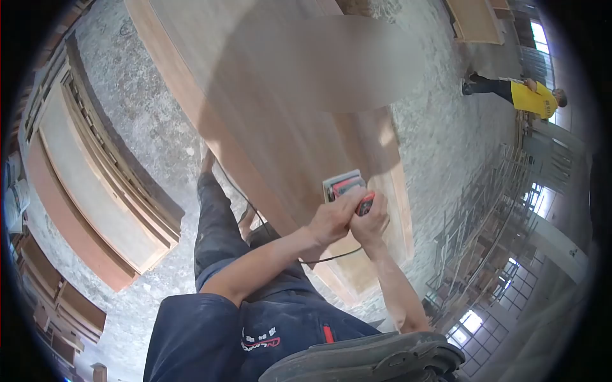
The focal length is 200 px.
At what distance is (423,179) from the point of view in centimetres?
181.3

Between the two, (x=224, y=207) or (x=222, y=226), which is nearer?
(x=222, y=226)

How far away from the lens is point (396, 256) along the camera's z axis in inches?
33.52

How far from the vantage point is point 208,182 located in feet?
2.32

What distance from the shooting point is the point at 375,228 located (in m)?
0.42

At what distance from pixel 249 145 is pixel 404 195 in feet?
1.92

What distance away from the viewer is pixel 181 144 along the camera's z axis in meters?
0.91

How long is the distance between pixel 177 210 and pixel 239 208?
401 millimetres

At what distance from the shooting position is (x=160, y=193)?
92.9 cm

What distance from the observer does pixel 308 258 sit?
618 mm

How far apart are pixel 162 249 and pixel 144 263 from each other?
195 mm

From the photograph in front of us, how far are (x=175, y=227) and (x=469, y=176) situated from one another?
3819 mm

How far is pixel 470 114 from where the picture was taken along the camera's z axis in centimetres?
174.4

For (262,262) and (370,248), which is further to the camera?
(370,248)

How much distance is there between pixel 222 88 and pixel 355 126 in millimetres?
344

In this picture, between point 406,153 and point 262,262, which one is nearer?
point 262,262

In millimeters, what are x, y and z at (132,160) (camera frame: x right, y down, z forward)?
(-987, -207, 786)

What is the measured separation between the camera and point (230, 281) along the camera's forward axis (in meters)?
0.29

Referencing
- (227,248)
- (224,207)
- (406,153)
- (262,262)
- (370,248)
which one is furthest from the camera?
(406,153)

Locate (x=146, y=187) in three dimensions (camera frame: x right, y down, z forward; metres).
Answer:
(-0.906, -0.050, 0.856)

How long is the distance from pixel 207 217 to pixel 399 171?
25.35 inches

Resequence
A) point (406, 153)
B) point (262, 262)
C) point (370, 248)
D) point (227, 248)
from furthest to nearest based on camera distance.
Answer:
point (406, 153)
point (227, 248)
point (370, 248)
point (262, 262)

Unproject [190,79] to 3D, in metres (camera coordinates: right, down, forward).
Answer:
(-0.237, -0.241, 0.302)
